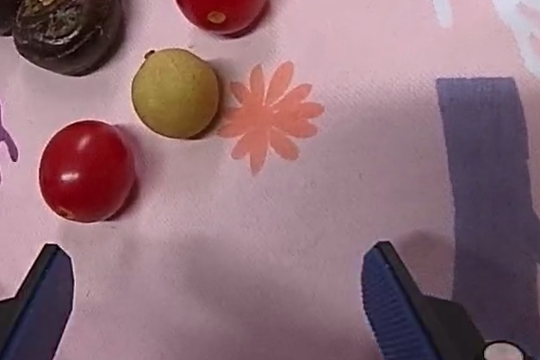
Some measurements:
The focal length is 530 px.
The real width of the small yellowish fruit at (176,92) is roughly 2.8 cm.
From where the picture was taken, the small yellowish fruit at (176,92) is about 14.9 cm away.
